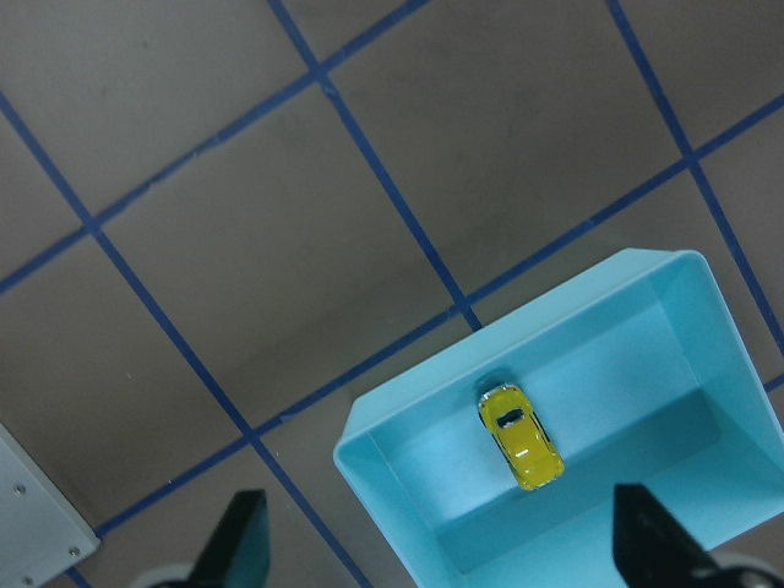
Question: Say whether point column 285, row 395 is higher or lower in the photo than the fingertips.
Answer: higher

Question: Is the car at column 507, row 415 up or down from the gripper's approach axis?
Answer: down

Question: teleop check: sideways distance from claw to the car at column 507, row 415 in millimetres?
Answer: 90 right

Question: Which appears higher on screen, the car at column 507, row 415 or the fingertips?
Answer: the car at column 507, row 415

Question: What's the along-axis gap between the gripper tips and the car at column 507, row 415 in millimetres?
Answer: 354

